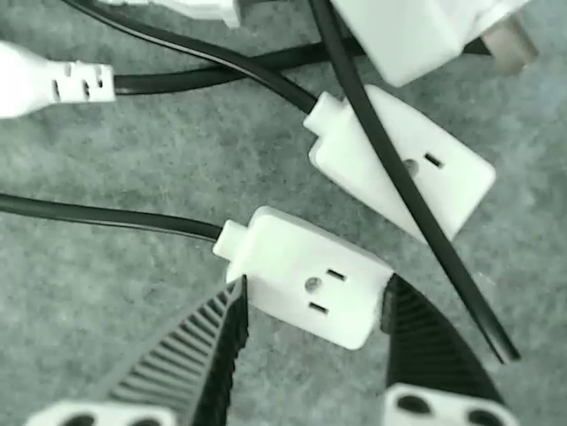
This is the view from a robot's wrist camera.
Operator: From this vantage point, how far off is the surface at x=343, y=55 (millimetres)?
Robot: 105 millimetres.
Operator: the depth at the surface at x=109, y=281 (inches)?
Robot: 5.2 inches.
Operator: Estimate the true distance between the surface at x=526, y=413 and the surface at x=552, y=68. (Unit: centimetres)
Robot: 14.6 centimetres.
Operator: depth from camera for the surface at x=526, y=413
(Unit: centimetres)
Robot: 17.9 centimetres.
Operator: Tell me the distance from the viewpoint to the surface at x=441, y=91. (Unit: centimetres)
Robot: 13.1 centimetres.
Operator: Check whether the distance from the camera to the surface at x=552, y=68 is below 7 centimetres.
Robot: No.
